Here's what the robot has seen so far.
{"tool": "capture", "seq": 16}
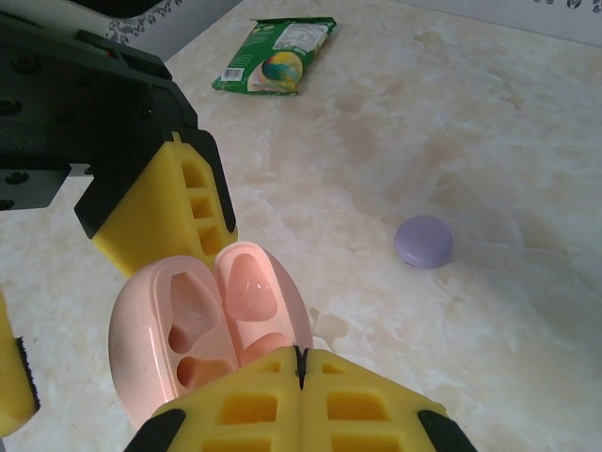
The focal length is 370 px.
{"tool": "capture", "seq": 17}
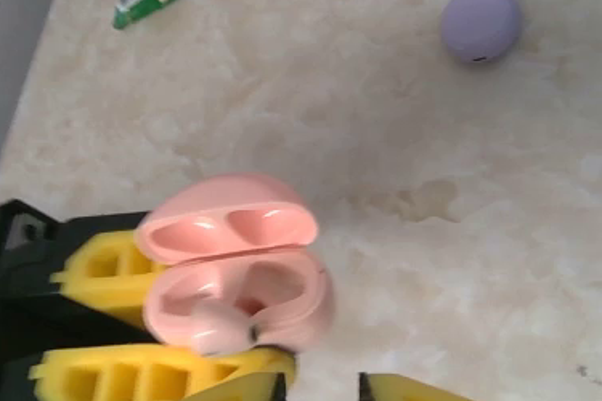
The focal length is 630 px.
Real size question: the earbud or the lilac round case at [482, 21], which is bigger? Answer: the lilac round case
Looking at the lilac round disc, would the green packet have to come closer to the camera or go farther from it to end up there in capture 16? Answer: closer
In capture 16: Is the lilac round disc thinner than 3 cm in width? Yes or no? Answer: no
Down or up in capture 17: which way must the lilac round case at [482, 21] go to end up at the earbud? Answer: down
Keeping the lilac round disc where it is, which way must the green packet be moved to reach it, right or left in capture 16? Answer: right
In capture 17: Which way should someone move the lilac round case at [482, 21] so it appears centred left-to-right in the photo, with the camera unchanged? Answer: left
